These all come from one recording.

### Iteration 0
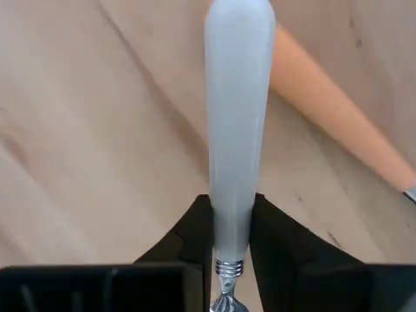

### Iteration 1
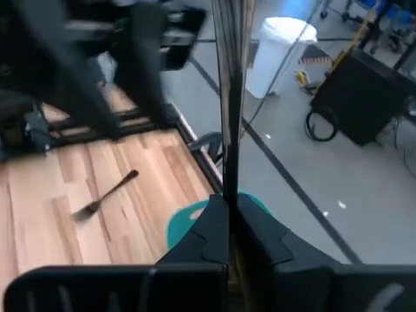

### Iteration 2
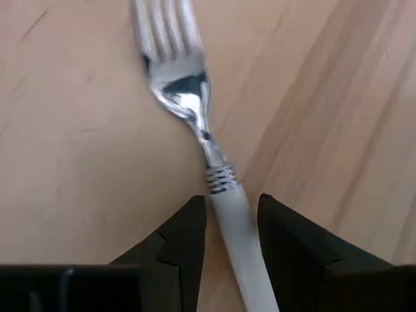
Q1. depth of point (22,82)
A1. 9.3 centimetres.

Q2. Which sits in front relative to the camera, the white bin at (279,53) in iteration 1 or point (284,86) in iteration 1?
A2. The white bin at (279,53) in iteration 1.

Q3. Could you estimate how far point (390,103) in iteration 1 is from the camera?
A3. 206.8 centimetres.

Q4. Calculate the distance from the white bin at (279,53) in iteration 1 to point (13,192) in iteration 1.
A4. 207.8 centimetres.

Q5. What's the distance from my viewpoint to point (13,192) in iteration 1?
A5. 53.2 centimetres.

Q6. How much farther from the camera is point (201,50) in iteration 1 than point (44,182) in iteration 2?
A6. 275.0 centimetres.

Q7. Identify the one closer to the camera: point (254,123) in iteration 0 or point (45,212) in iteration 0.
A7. Point (254,123) in iteration 0.

